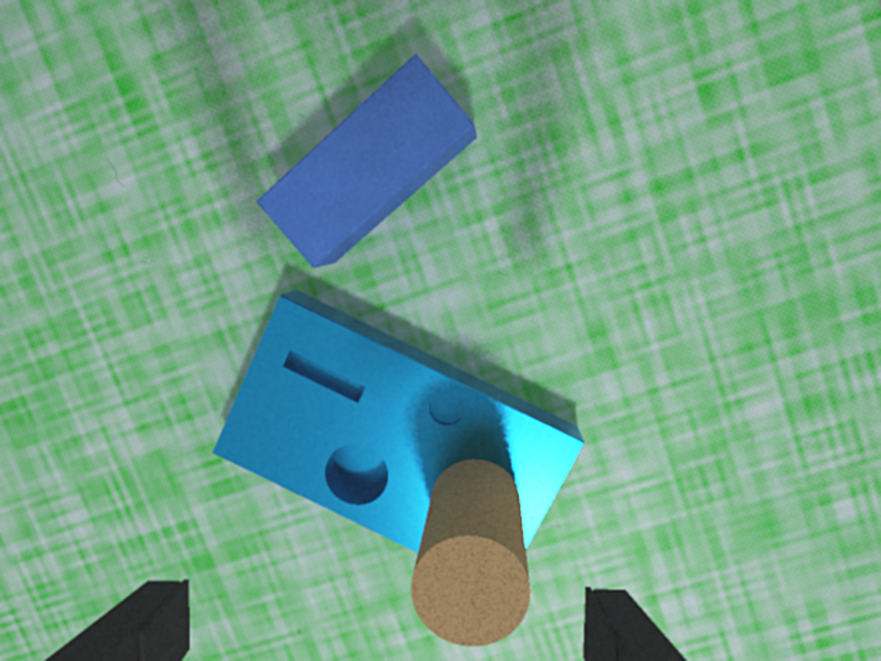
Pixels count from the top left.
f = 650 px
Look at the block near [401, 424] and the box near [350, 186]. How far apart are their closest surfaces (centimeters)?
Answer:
1.8 cm
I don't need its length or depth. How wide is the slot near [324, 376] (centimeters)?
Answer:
0.8 cm
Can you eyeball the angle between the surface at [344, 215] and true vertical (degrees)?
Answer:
90 deg
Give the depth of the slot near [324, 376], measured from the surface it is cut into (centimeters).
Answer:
0.9 cm
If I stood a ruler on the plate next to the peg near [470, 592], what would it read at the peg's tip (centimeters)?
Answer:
6.8 cm
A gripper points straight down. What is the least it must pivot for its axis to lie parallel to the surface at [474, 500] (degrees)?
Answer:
0 deg
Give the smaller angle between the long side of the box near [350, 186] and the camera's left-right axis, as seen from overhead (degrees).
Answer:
40 deg
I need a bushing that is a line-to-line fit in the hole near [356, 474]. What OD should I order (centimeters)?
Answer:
2.7 cm
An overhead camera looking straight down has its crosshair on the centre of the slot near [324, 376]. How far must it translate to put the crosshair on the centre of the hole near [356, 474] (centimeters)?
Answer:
4.4 cm
